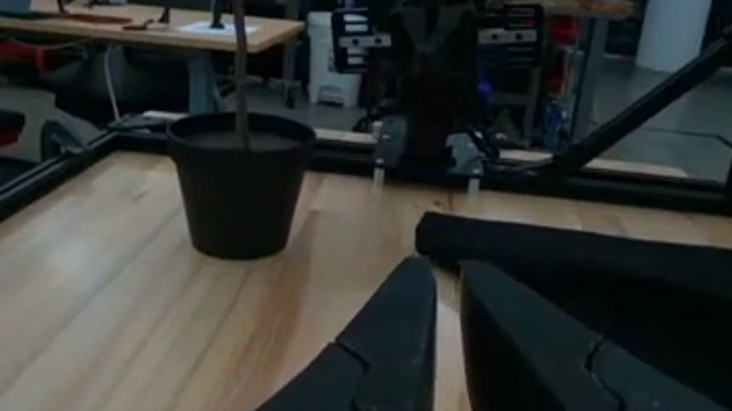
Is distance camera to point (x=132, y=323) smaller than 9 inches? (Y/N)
N

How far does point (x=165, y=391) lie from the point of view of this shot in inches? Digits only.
15.4

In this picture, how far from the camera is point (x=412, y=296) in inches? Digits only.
3.5

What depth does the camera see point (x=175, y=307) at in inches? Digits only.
18.8

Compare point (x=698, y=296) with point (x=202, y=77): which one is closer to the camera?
point (x=698, y=296)

